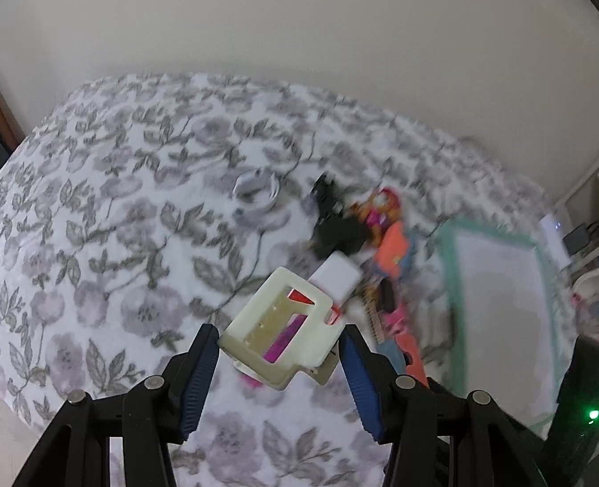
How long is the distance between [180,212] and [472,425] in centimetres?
32.7

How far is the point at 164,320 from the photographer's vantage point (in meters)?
0.24

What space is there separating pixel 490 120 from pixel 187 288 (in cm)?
63.9

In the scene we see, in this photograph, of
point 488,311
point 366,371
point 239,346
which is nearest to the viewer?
point 366,371

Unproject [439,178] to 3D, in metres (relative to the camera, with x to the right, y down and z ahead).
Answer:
(0.228, -0.107, 0.395)

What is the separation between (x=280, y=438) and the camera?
0.668ft

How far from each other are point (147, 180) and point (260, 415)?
0.32 metres

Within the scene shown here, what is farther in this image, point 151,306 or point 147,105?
point 147,105

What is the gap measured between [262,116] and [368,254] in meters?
0.28

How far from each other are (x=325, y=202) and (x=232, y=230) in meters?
0.11

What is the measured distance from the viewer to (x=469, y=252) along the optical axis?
33.2 centimetres

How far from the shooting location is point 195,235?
0.29m

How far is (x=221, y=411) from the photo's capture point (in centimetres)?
20.9

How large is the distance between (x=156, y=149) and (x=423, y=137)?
1.503ft

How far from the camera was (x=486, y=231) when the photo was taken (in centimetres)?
33.2

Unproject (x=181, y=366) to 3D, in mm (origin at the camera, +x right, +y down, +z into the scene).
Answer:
(-39, 41, 79)

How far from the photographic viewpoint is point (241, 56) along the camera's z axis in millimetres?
463

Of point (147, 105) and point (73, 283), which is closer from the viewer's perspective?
point (73, 283)

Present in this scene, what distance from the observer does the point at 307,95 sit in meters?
0.46

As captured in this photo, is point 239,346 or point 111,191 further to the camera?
point 111,191

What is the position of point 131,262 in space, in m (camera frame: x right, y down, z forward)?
(-0.188, 0.019, 0.265)

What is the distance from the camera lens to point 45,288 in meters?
0.23

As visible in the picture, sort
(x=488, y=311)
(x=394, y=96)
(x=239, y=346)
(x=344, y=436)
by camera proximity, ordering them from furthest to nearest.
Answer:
(x=394, y=96) > (x=488, y=311) > (x=344, y=436) > (x=239, y=346)
